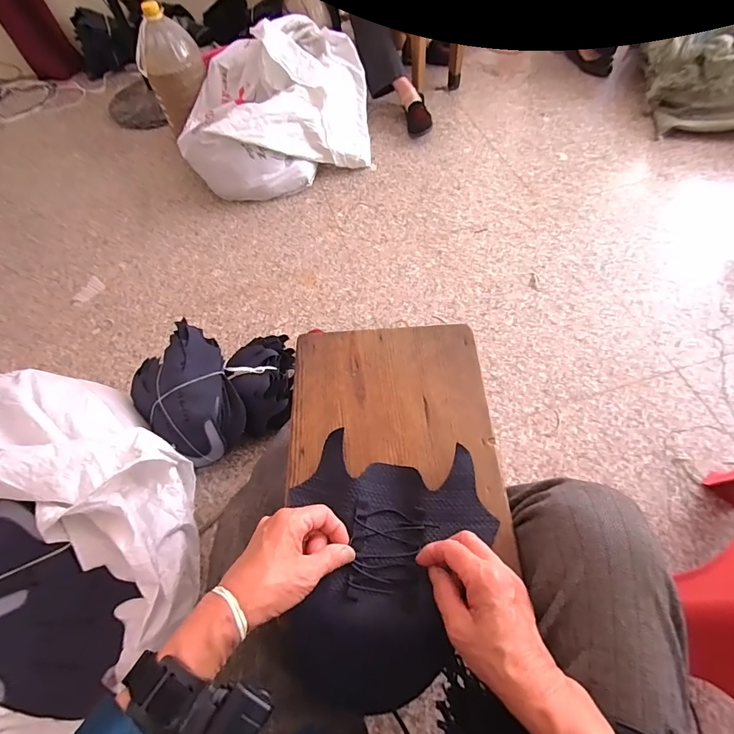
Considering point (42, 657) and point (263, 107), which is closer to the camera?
point (42, 657)

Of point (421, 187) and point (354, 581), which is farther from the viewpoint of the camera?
point (421, 187)

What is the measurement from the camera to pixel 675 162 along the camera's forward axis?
1307mm

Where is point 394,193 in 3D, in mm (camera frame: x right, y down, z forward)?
(87, -546, 1306)

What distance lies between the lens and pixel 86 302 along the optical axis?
1.124m

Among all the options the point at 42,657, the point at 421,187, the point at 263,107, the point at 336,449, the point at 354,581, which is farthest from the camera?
the point at 421,187

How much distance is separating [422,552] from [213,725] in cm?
19.9

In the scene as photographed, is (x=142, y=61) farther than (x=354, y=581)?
Yes

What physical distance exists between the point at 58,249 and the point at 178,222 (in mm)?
357

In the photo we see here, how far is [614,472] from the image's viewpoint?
81.8 cm

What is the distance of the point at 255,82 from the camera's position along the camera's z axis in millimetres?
1283

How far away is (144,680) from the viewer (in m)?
0.266

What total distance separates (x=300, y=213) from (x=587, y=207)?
859mm

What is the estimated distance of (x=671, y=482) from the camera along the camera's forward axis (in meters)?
0.804

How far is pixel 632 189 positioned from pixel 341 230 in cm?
88.6

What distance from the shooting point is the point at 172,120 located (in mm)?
1401

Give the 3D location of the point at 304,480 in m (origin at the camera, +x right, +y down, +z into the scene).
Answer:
(-0.068, 0.124, 0.447)

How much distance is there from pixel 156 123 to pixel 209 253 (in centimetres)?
74.9

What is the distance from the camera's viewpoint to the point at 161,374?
0.842 m

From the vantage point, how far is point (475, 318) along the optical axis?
104.6 centimetres

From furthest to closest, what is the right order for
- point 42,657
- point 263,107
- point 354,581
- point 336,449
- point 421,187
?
point 421,187 > point 263,107 > point 42,657 > point 336,449 > point 354,581

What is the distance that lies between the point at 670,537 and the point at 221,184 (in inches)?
56.43

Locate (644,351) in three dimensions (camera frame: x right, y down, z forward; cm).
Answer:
(64.2, -3.6, 96.1)
